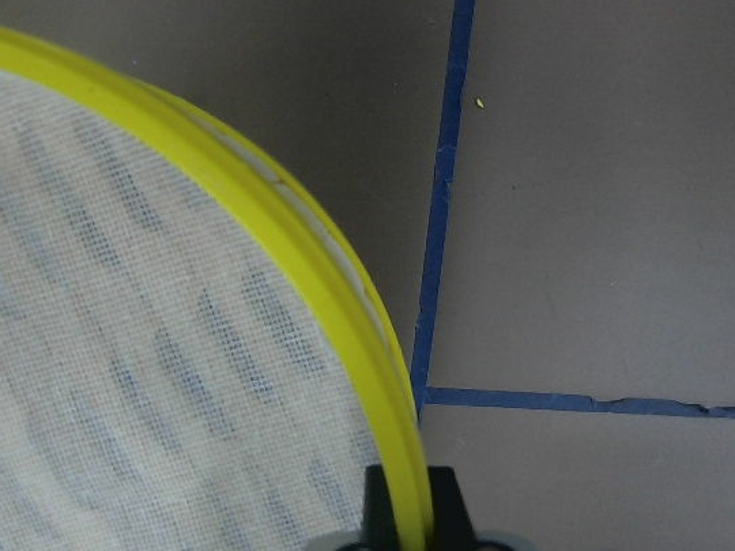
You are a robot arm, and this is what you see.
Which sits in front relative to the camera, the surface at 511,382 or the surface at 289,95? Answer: The surface at 289,95.
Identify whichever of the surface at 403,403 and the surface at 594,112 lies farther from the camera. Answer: The surface at 594,112.
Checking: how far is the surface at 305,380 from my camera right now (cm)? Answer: 15.2 cm.
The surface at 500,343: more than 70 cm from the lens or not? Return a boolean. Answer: False
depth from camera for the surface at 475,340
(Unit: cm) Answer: 34.9 cm.
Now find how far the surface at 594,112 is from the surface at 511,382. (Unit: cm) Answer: 15.2 cm.
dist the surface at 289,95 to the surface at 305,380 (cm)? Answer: 19.6 cm.
